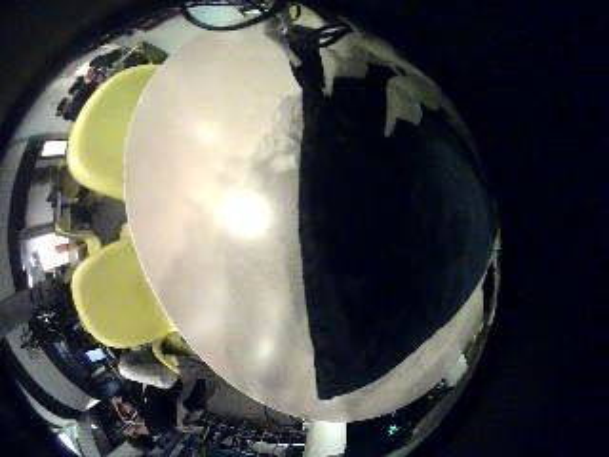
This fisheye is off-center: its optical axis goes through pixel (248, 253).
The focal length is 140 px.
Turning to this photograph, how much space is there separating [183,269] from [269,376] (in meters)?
0.136

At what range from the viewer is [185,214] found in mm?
105

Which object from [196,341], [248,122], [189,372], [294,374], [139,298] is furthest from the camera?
[189,372]

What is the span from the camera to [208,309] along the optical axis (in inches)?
4.67

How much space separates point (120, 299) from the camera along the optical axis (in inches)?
17.81

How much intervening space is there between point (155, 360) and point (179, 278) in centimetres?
135.6

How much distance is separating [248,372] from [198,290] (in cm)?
10.3

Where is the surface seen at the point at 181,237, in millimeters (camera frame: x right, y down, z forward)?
(-55, -14, 111)

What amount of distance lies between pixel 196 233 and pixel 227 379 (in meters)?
0.177

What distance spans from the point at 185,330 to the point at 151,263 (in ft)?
0.267

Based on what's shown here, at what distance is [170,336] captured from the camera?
108.9 centimetres

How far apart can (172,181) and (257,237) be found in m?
0.087

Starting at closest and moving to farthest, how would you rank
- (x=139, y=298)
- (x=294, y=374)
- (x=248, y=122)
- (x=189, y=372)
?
(x=248, y=122), (x=294, y=374), (x=139, y=298), (x=189, y=372)

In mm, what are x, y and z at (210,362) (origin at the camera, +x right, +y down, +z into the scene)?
(-44, 129, 139)

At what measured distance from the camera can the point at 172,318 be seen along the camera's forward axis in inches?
5.57

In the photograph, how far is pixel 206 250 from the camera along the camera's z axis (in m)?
0.106

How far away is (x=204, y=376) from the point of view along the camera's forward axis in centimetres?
107.1

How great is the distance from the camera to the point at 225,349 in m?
0.124

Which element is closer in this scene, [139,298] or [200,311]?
[200,311]

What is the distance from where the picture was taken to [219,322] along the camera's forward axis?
0.118m

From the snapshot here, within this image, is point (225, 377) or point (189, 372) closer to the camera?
point (225, 377)

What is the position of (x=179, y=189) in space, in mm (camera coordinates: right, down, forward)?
(-55, -52, 102)

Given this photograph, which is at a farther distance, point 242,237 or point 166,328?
point 166,328
